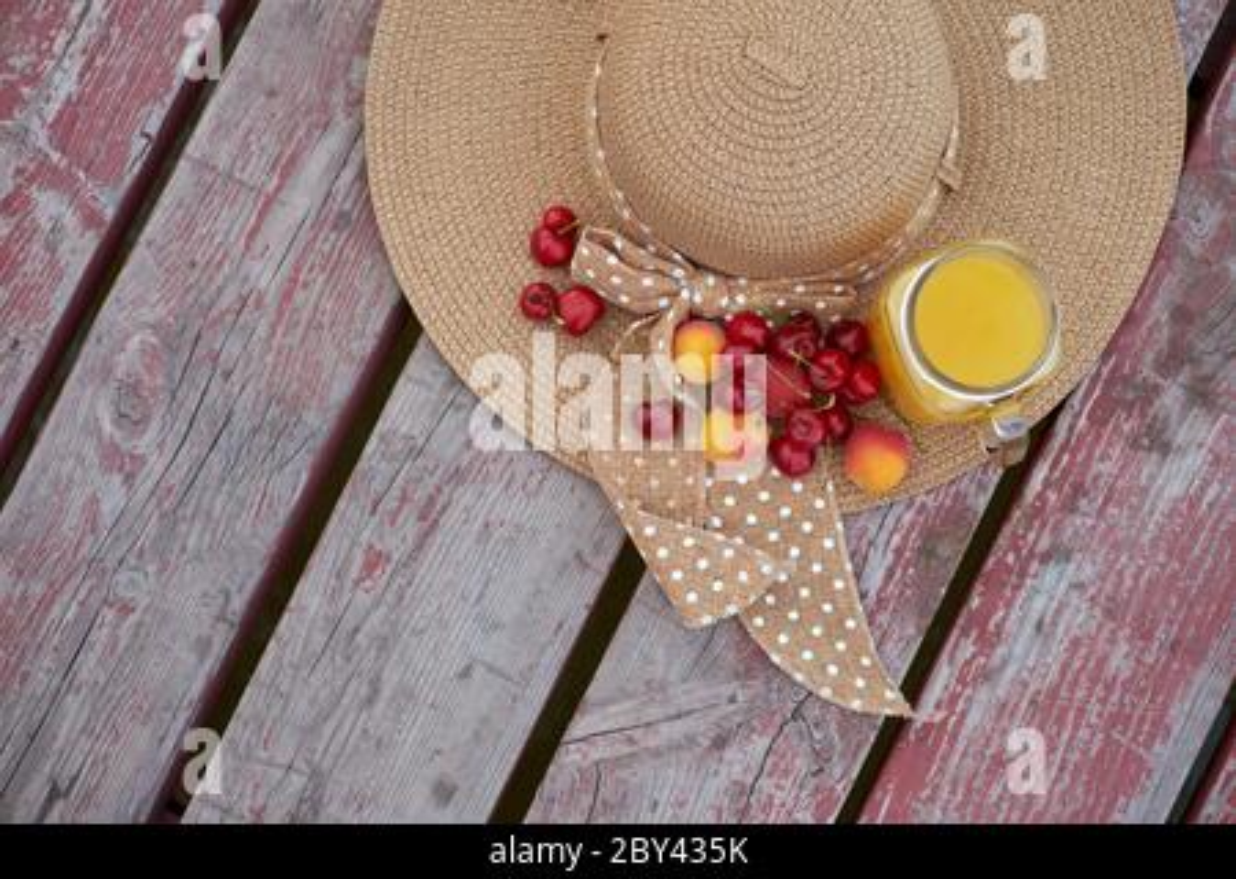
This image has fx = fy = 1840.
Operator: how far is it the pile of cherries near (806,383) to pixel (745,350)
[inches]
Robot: 1.4 inches
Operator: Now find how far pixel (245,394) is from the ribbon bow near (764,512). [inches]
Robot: 11.4 inches
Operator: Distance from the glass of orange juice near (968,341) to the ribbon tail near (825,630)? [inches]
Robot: 6.9 inches
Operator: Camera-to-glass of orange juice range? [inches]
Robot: 35.4 inches
